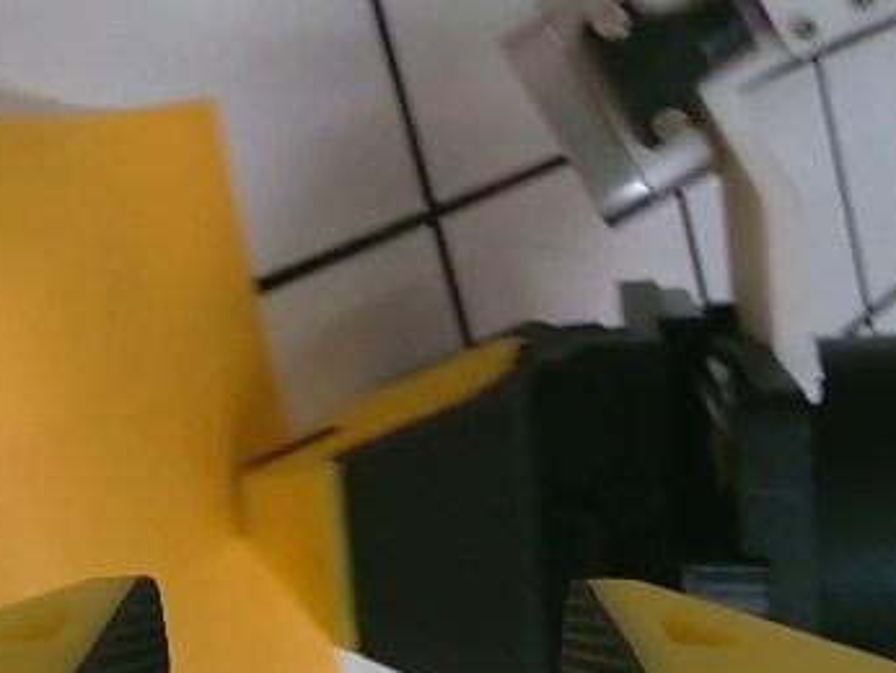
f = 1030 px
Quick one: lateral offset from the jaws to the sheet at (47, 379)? left: 0.055 m
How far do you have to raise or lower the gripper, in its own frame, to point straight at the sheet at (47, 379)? down: 0.028 m
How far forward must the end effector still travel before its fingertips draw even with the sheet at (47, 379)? 0.083 m
